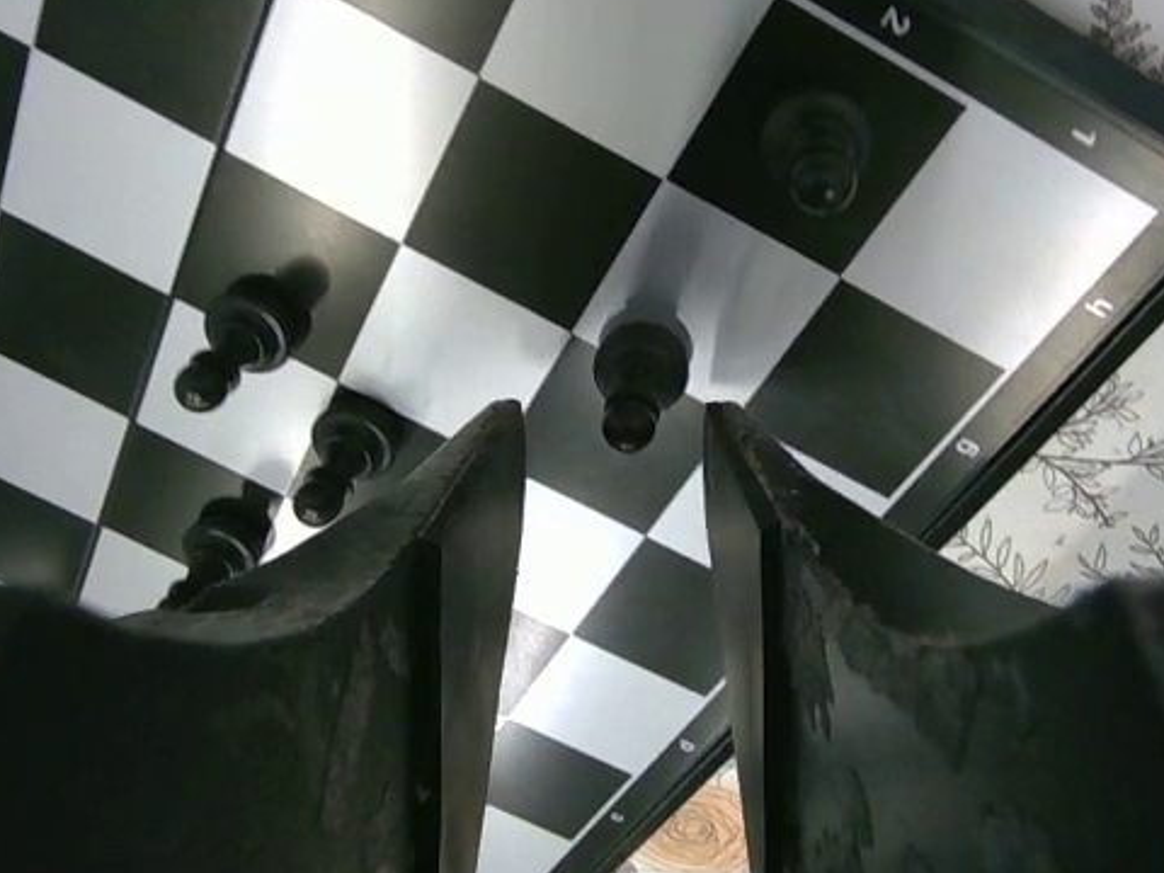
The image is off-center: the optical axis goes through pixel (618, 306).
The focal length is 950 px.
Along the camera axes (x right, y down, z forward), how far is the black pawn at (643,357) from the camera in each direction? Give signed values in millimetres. (4, 8, 150)
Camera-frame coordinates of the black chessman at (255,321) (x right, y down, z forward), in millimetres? (-61, 3, 159)
